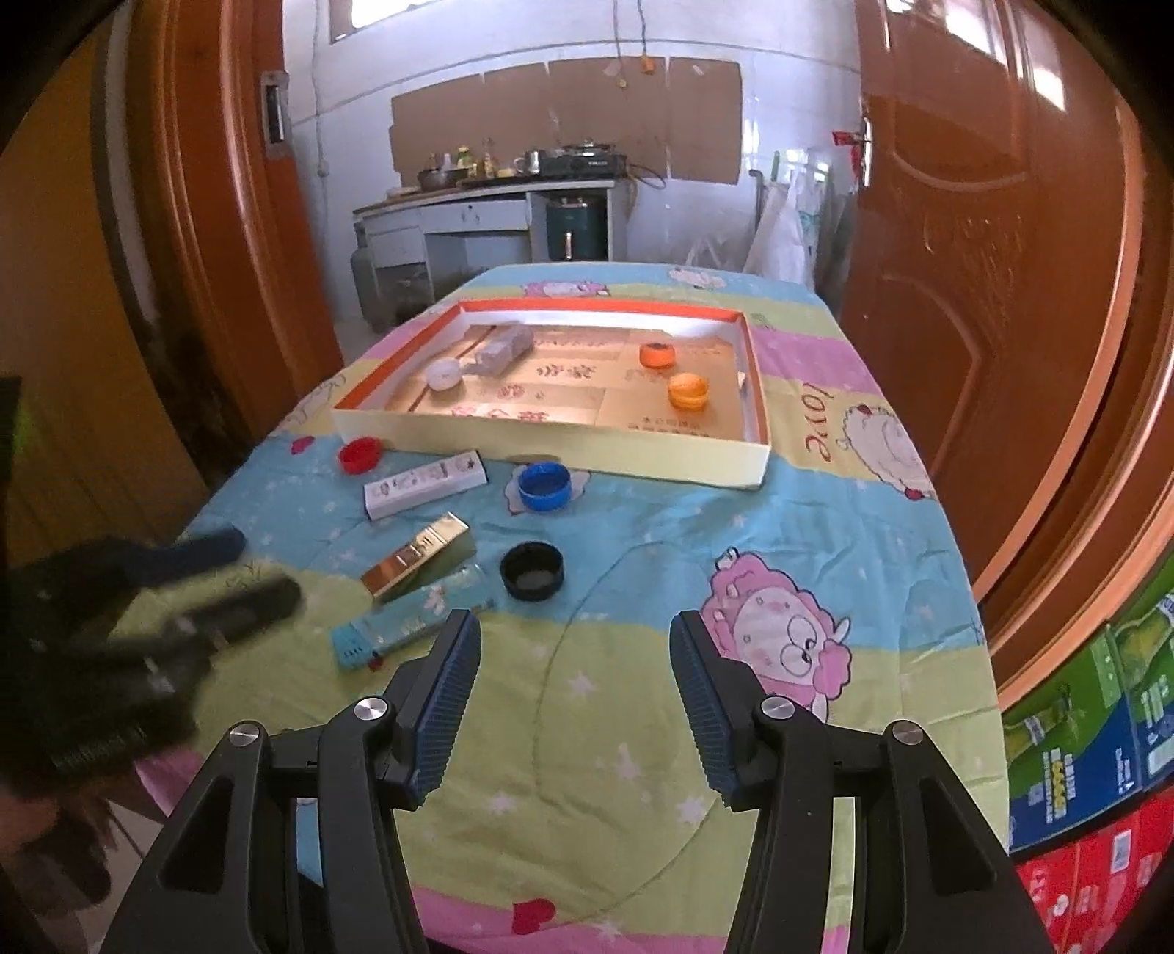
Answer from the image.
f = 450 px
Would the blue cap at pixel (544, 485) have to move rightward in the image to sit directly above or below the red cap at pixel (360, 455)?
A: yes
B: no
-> B
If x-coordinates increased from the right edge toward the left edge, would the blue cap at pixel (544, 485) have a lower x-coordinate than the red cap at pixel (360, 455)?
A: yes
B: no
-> A
